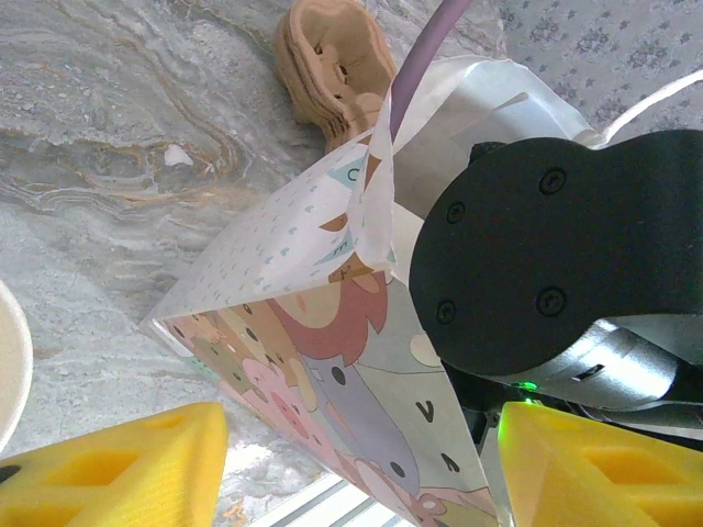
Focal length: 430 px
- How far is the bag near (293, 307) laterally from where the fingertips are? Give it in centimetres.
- left by 2.4 centimetres
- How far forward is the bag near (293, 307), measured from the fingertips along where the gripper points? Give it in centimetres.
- 6.2 centimetres
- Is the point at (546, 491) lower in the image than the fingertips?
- yes
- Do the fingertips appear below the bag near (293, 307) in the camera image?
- yes
